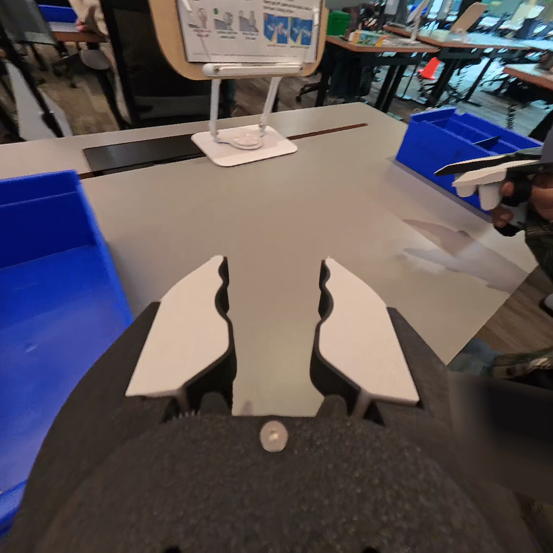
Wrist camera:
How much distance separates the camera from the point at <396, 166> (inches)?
23.9 in

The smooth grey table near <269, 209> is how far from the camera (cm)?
43.5 cm

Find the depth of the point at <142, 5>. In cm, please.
77.9 cm

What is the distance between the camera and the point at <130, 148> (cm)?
50.3 cm

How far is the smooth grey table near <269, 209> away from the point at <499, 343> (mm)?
1447 mm

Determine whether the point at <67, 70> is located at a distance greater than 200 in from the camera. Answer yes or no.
no

